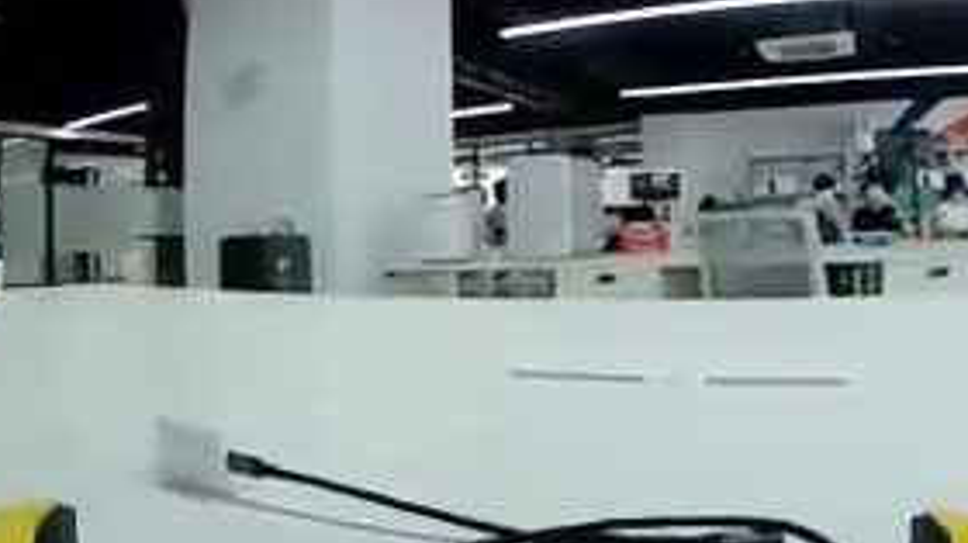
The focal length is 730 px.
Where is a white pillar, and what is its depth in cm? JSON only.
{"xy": [316, 115], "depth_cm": 329.2}
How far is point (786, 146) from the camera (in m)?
5.406
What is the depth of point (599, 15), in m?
5.098
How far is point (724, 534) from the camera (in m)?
0.250
